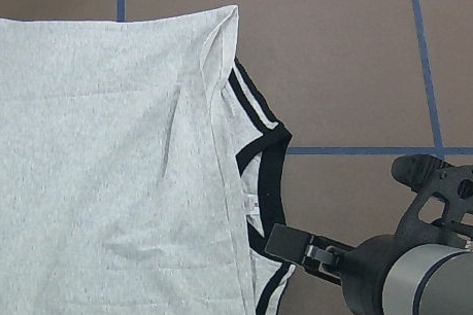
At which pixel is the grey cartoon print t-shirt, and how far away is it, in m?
(124, 289), 0.827 m
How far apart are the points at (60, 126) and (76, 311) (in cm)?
24.1
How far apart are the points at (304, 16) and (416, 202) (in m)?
0.53
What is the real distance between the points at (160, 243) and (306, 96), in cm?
28.3
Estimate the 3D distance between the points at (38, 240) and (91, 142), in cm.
14.7
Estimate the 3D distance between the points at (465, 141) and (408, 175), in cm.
42.8
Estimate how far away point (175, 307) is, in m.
0.82
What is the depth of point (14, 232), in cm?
85.2
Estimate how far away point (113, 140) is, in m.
0.89
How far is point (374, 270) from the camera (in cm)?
53.5
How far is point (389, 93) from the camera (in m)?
0.93
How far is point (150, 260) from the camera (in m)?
0.84
